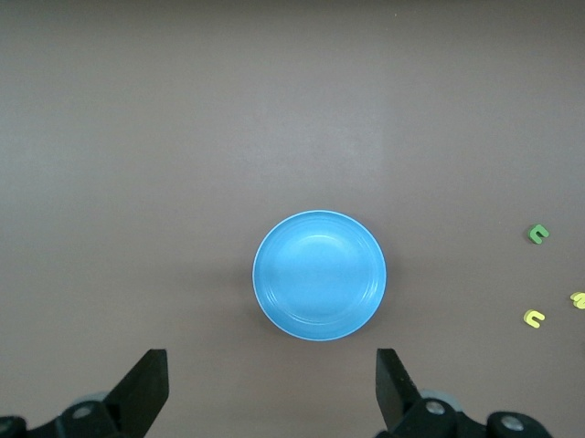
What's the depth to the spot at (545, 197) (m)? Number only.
0.527
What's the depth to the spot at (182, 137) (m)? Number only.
0.537
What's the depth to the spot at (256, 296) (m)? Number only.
0.517
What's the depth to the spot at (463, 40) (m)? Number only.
0.512
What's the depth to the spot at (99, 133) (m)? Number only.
0.541
